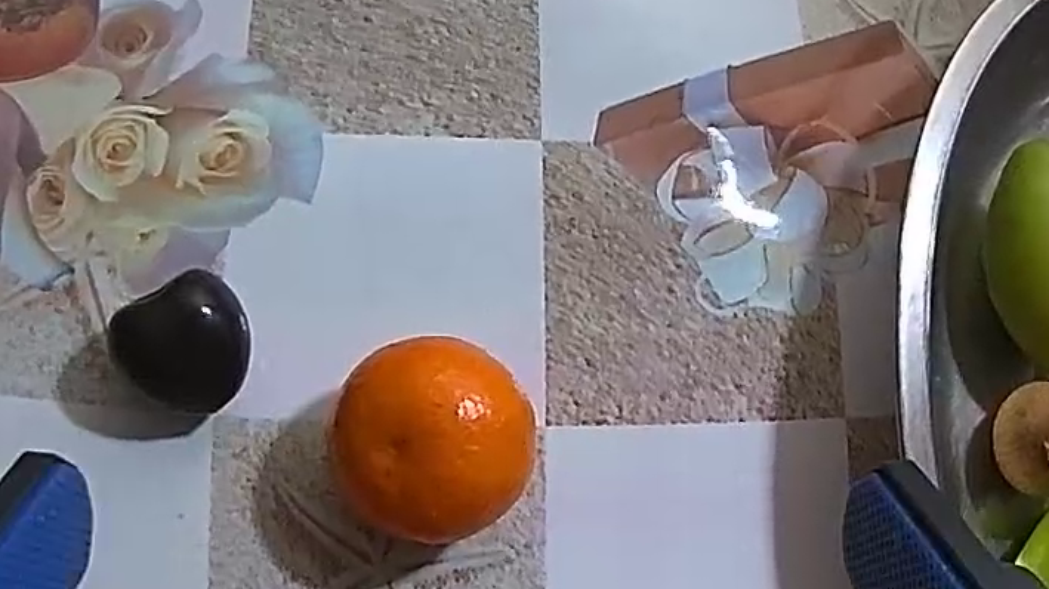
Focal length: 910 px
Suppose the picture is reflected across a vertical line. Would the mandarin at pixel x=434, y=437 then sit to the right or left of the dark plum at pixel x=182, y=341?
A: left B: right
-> A
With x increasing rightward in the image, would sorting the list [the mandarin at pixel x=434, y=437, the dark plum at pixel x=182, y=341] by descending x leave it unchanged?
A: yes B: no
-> A
